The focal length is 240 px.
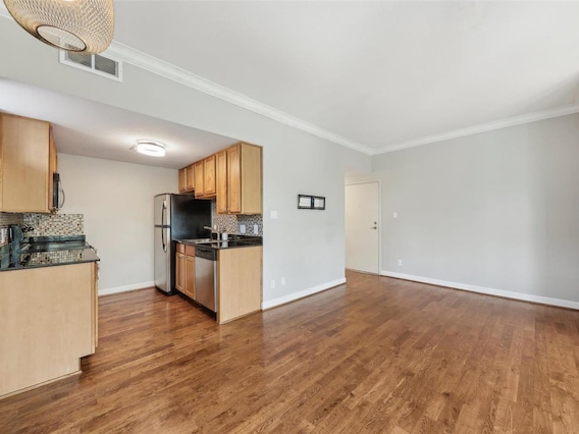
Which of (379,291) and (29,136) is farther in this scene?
(379,291)

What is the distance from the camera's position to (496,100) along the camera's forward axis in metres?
3.15

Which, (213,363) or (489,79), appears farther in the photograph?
(489,79)

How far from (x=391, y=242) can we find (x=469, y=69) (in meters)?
3.41

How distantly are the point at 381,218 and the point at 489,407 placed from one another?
399cm

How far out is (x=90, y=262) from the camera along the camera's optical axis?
210 centimetres

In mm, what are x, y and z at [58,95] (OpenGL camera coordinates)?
(-1866, 987, -1993)

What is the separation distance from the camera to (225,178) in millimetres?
3471

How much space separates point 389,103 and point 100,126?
348 cm

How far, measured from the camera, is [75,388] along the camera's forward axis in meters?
1.84

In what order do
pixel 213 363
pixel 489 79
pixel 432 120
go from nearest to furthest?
pixel 213 363 < pixel 489 79 < pixel 432 120

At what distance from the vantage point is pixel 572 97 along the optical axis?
307cm

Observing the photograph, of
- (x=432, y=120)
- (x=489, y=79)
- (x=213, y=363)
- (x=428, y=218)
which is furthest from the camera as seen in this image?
(x=428, y=218)

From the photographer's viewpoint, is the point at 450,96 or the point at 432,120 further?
the point at 432,120

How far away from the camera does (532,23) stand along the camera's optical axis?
6.28 ft

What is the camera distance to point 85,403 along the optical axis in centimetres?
168

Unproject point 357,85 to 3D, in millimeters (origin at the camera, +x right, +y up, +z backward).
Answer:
(781, 1517, -2795)

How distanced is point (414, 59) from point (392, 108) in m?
1.09

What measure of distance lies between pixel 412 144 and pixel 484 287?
2.87m

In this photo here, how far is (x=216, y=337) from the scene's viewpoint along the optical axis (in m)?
2.61

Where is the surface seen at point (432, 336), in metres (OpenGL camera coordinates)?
(1.55, -1.29, -2.62)

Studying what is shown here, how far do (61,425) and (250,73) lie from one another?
3.12 meters

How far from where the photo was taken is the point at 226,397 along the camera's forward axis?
1731 millimetres
